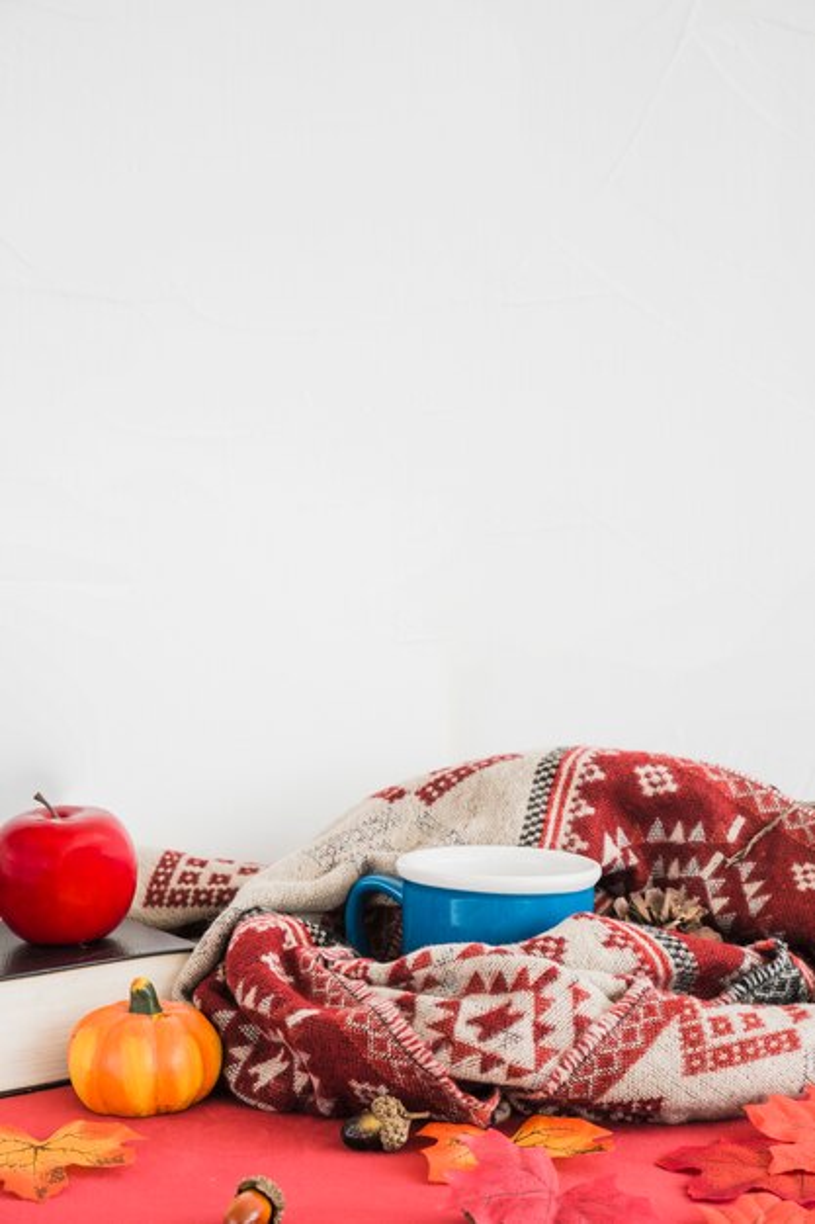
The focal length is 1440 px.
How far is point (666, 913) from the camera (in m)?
0.987
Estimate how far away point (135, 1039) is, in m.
0.809
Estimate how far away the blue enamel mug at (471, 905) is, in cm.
87.1
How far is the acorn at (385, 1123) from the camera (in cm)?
75.9
